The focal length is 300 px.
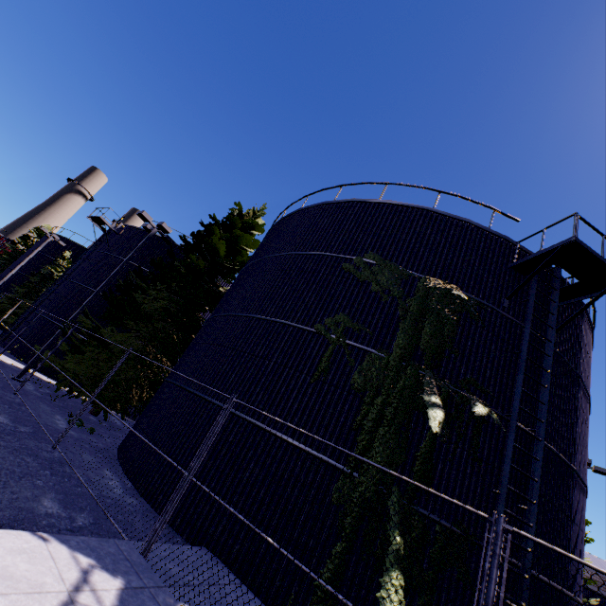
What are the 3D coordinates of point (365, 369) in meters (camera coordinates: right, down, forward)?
(1.71, 1.84, 8.34)

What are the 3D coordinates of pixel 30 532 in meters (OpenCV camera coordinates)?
(-3.88, 3.27, 4.32)

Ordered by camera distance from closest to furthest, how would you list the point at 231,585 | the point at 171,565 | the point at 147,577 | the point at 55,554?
the point at 55,554 → the point at 147,577 → the point at 171,565 → the point at 231,585

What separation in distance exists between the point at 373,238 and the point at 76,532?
10.7m

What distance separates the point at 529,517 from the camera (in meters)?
7.24

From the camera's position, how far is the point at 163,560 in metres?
5.46

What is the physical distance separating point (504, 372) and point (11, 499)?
1155cm

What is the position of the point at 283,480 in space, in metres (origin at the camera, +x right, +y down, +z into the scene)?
(-0.47, 4.28, 7.30)

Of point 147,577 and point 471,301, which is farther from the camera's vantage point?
point 471,301

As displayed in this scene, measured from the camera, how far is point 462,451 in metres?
7.63

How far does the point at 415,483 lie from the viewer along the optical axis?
4176 mm

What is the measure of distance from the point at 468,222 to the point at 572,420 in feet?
23.6

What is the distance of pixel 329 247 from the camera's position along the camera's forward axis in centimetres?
1134

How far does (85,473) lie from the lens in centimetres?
774

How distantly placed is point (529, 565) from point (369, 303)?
711cm

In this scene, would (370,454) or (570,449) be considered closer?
(370,454)

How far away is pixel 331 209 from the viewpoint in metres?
12.8

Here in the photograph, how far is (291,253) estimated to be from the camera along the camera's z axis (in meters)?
12.1

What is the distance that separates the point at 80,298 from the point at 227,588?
73.3 ft

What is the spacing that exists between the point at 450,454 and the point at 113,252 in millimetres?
25971

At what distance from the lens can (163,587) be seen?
4.71 meters

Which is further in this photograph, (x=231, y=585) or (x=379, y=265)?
(x=379, y=265)

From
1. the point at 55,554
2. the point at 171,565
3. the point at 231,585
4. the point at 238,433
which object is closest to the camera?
the point at 55,554
